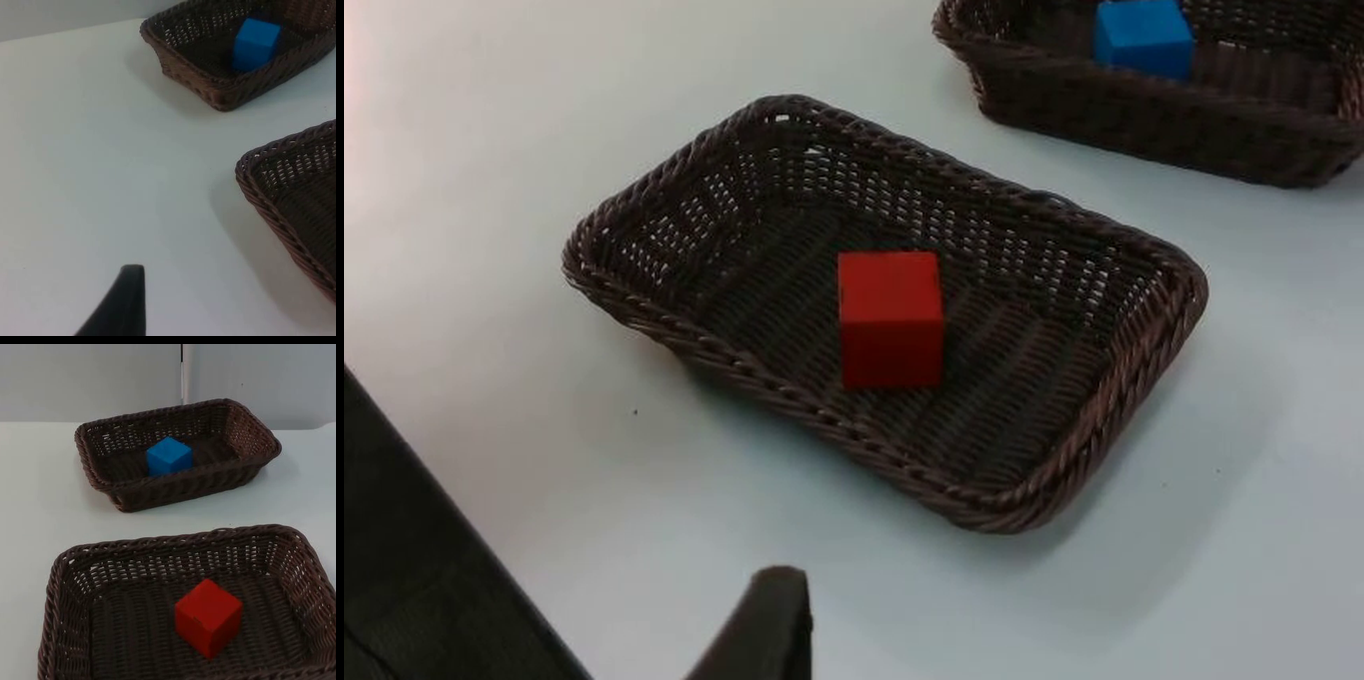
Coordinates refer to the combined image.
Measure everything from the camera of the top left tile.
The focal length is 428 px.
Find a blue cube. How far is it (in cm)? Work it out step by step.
Pixel: (255, 43)
Edges: (234, 41), (274, 51)
Span in the image = √((274 − 234)² + (51 − 41)²) = 41 px
Real span ≈ 5.5 cm
Depth = focal length × real span ÷ span in the image = 428 × 5.5 ÷ 41 = 57.4 cm
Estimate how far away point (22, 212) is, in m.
0.487
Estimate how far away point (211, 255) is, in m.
0.444
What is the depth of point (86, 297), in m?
0.419
